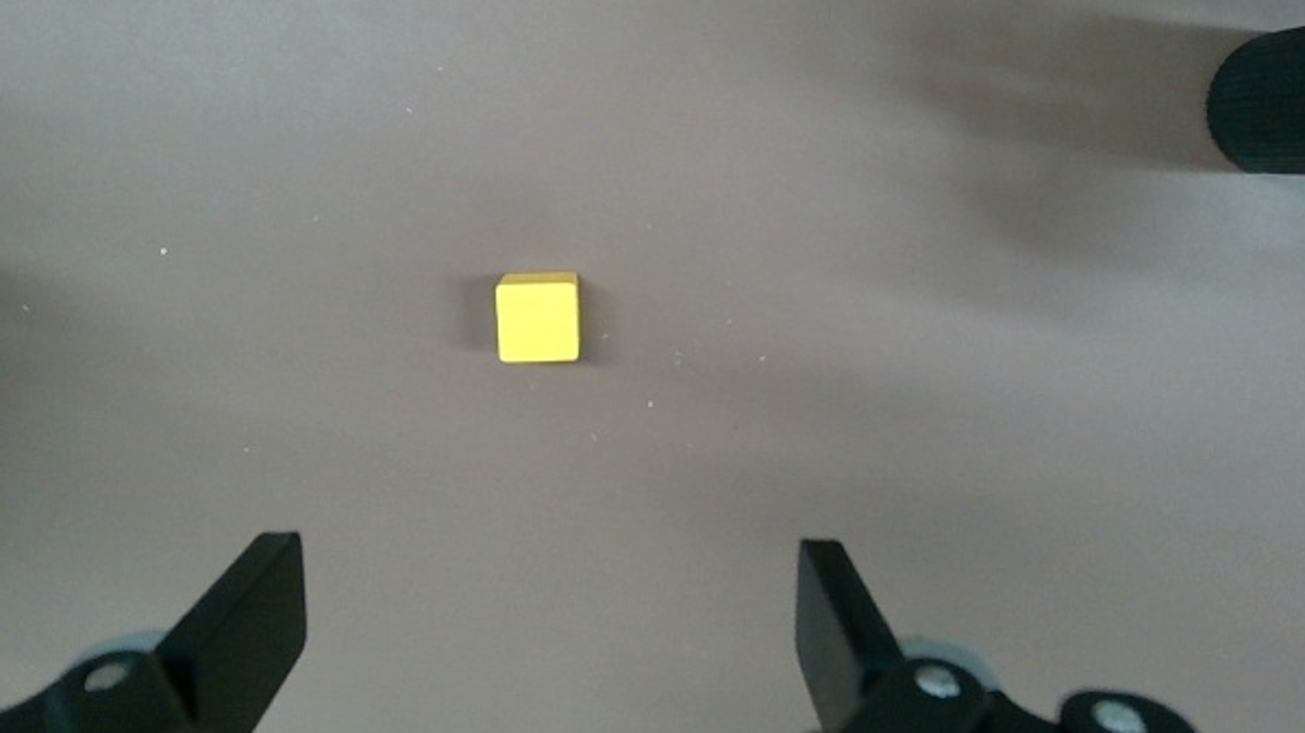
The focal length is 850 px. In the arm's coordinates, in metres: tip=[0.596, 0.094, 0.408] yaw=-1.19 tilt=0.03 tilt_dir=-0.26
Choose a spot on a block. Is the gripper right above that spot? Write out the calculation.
Block: at (538, 303)
Spot straight below the gripper: (583, 284)
Error right in the picture ≈ -0.027 m
Error up in the picture ≈ -0.004 m
Picture right, in the arm's axes = (cos(yaw), sin(yaw)) = (cos(-1.19), sin(-1.19)) = (0.372, -0.928)
Picture up, in the arm's axes = (-sin(yaw), cos(yaw)) = (0.928, 0.372)
Move = error right × picture right + error up × picture up = -0.027 × (0.372, -0.928) + (-0.004) × (0.928, 0.372) = (-0.014, 0.024) m
Goal = tip + move = (0.596, 0.094) + (-0.014, 0.024) = (0.582, 0.118) m
Distance to move = √((-0.014)² + 0.024²) = 0.028 m
Lined up (within 0.02 m)? 0.028 ≥ 0.02, so no
